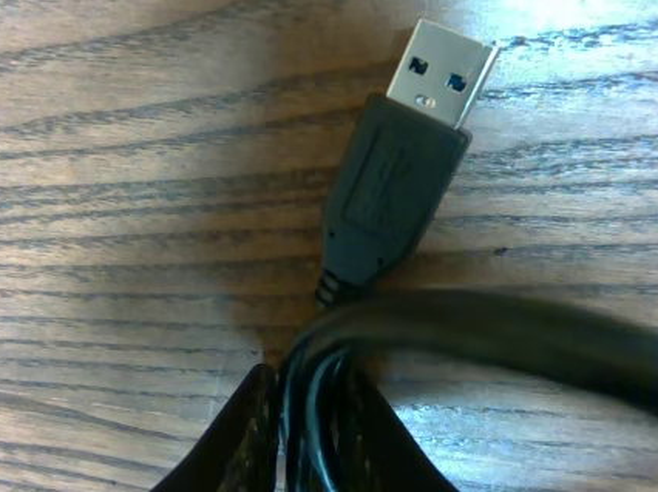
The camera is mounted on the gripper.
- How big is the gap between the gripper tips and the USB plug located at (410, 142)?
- I estimate 51 millimeters.
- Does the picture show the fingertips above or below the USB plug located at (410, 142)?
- The fingertips appear below the USB plug located at (410, 142) in the picture.
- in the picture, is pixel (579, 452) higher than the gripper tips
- No.
